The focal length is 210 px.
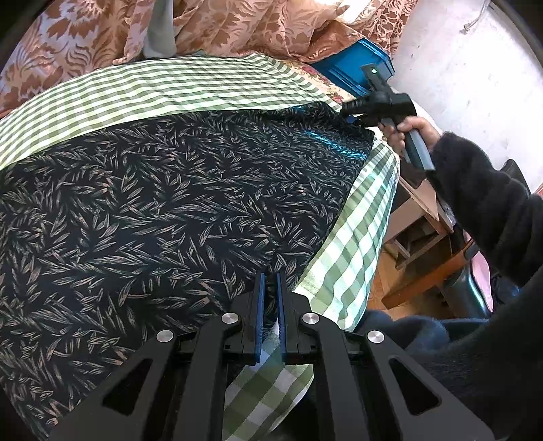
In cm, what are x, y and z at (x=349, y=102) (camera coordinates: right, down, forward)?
(13.7, -22.0, 30.8)

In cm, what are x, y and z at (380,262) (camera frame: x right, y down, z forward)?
(64.3, 21.3, 111.6)

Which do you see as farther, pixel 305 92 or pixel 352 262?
pixel 305 92

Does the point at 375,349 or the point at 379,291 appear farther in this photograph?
the point at 379,291

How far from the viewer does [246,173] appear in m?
0.187

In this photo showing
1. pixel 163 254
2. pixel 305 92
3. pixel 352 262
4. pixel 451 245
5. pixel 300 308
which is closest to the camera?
pixel 300 308

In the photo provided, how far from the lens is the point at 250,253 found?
0.462ft

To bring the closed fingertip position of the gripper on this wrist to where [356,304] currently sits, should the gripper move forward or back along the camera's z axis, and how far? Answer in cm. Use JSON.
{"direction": "forward", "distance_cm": 4.3}

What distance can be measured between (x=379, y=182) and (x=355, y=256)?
0.632ft

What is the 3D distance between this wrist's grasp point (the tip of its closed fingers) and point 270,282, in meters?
0.002

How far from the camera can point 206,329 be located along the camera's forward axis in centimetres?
7.1

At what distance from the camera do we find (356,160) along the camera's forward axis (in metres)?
0.307

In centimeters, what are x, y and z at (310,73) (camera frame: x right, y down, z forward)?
(13.6, -54.0, 58.4)

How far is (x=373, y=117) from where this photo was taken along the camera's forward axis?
12.31 inches

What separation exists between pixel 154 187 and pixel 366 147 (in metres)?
0.381

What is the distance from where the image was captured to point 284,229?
165 millimetres

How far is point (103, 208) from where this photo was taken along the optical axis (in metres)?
0.108

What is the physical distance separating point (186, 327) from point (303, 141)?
0.268 metres

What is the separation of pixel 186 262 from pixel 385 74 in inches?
42.03

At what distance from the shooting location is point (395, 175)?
1.494ft

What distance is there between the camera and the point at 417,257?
41.07 inches

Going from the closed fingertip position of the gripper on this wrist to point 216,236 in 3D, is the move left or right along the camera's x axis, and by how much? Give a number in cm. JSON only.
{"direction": "left", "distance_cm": 3.7}

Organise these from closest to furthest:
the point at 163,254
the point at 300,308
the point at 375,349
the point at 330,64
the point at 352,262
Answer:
the point at 375,349 < the point at 300,308 < the point at 163,254 < the point at 352,262 < the point at 330,64

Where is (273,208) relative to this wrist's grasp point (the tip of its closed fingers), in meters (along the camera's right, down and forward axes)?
(0.002, -0.050, 0.044)

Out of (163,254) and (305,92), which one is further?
(305,92)

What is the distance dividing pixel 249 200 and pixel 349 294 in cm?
12.0

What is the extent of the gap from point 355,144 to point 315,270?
1.004ft
